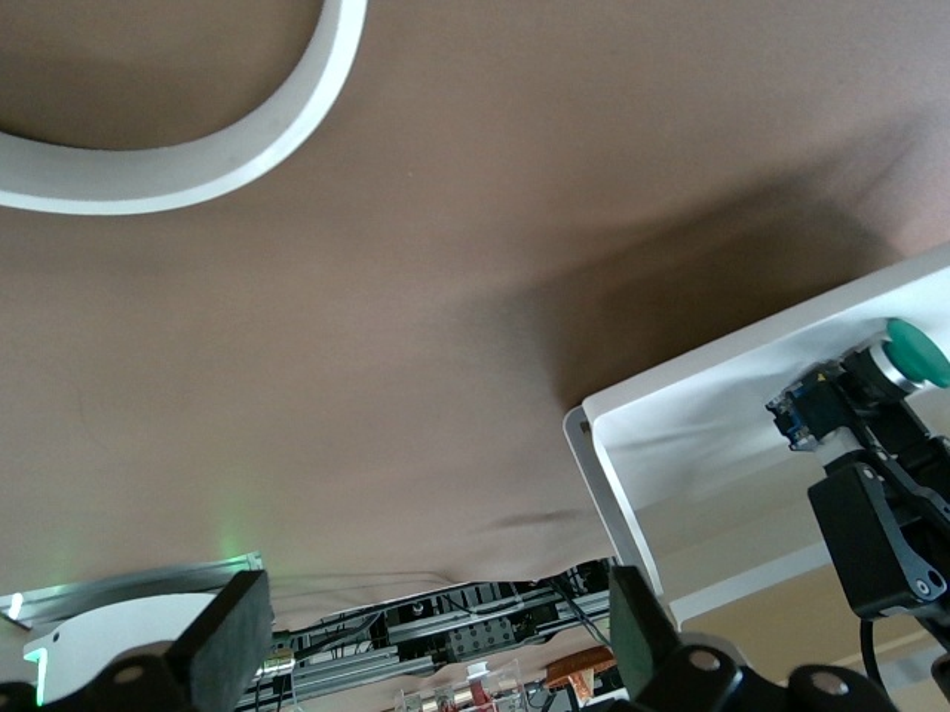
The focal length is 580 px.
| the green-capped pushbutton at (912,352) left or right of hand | right |
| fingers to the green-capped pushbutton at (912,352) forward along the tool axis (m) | 0.131 |
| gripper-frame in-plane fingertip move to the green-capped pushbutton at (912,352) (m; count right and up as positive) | 0.230, 0.056 |
